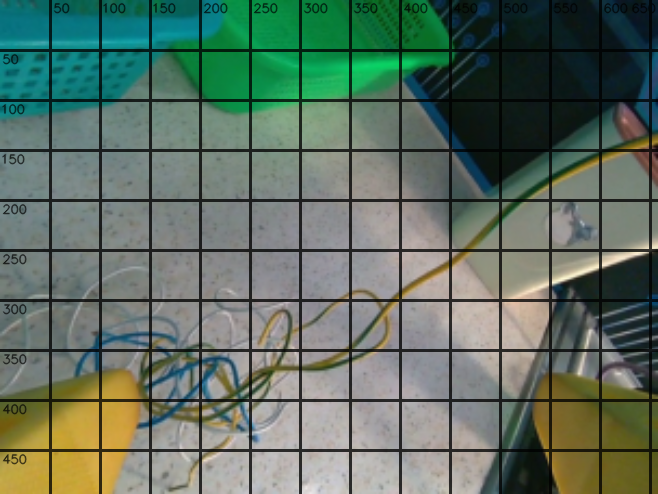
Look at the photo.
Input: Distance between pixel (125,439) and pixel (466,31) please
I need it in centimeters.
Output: 66.6
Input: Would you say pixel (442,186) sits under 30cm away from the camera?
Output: no
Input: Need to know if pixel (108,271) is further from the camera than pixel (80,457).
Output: yes
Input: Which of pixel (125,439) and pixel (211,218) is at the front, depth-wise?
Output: pixel (125,439)
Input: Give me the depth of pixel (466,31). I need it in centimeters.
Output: 58.9
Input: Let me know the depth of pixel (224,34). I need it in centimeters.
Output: 26.4
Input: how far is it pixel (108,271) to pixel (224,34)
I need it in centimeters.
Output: 17.0
